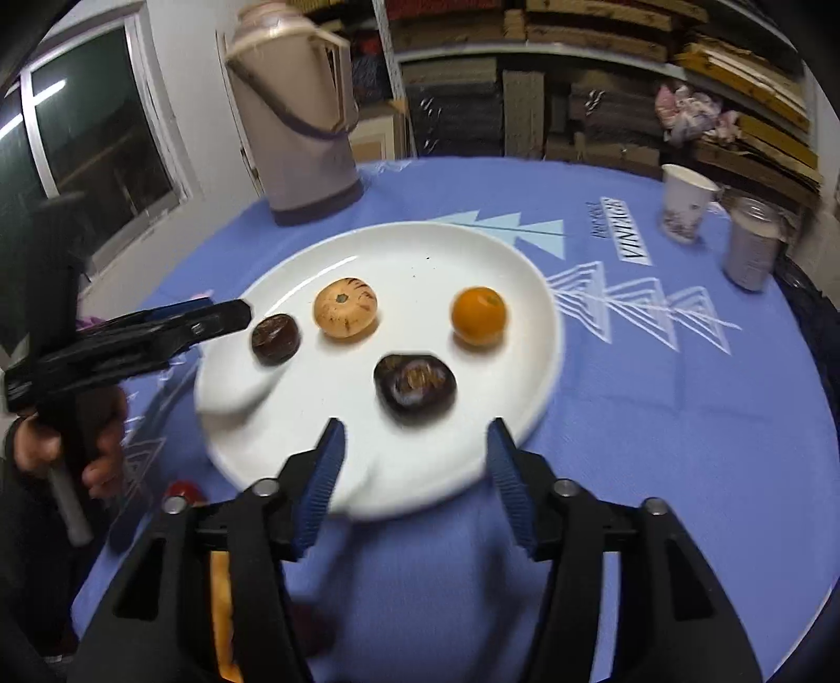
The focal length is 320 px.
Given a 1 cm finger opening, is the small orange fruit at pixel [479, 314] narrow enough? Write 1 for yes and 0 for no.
0

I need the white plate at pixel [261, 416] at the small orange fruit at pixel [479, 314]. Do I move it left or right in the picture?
Right

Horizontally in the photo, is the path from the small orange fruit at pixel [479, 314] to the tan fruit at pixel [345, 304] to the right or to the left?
Left

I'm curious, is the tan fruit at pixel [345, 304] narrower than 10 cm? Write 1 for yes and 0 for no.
1

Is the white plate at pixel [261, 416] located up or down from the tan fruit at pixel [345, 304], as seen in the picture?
Down

